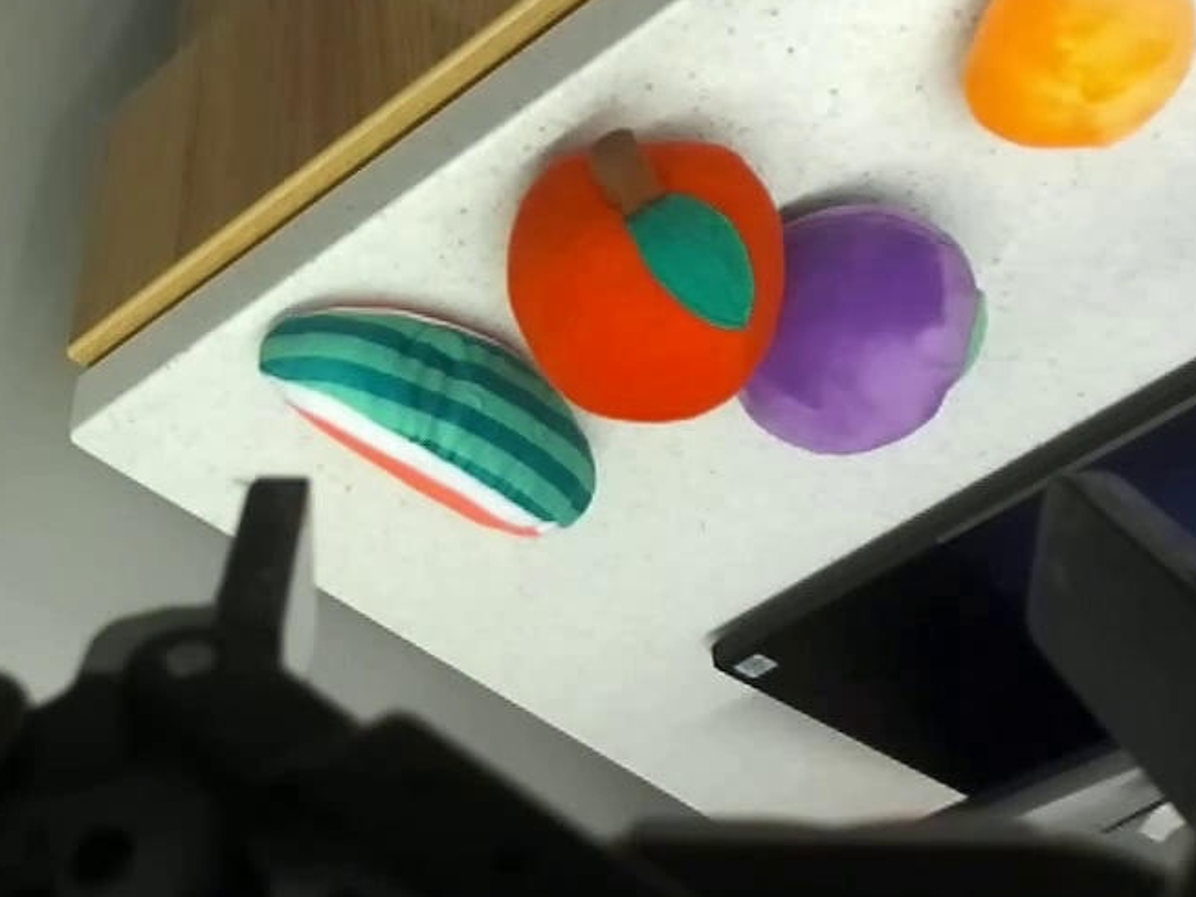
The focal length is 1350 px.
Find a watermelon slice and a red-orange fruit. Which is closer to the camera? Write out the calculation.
Watermelon slice: at (431, 417), depth ~ 43.6 cm
Red-orange fruit: at (639, 320), depth ~ 35.5 cm
Comparison: 35.5 < 43.6
Closer to the camera: red-orange fruit
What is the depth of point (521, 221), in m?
0.391
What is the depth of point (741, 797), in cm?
69.9
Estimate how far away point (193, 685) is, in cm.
11.2
